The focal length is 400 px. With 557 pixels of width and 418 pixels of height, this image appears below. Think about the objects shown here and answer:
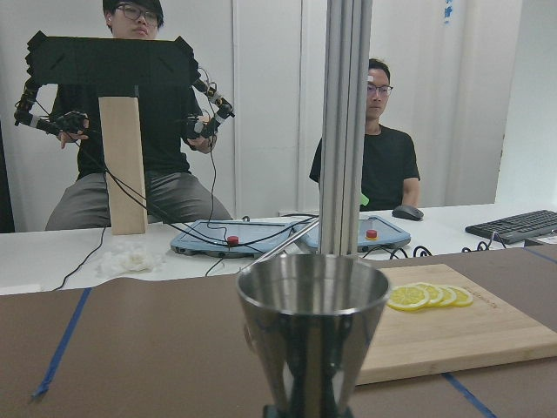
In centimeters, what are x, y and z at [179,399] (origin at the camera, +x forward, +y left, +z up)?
(38.5, 9.4, -17.9)

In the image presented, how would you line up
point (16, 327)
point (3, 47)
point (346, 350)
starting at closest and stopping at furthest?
1. point (346, 350)
2. point (16, 327)
3. point (3, 47)

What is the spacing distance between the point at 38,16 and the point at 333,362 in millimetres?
2553

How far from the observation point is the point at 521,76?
7.055 feet

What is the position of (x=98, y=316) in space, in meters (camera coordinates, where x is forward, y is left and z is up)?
(0.533, 0.237, -0.139)

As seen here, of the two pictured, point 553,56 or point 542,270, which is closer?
point 542,270

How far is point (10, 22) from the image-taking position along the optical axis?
2.04 m

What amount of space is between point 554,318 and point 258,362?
0.40 metres

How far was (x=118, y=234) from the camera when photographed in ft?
3.92

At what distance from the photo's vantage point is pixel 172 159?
1.62m

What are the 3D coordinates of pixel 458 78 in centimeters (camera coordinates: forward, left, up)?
(246.9, -109.5, 80.9)

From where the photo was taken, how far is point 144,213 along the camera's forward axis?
3.986 feet

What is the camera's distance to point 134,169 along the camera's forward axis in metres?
1.17

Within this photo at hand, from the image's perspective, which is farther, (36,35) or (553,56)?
(553,56)

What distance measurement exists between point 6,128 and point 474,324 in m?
2.42

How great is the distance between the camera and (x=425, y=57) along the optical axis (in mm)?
2679

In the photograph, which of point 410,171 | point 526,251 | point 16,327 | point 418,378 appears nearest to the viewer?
point 418,378

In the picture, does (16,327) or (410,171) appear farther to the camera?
(410,171)

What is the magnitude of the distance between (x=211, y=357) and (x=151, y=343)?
7.8cm

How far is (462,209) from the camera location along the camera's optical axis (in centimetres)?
151.9

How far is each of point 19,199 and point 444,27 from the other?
270.6 centimetres

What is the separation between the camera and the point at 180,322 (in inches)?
20.47

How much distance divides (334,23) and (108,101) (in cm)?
75.5
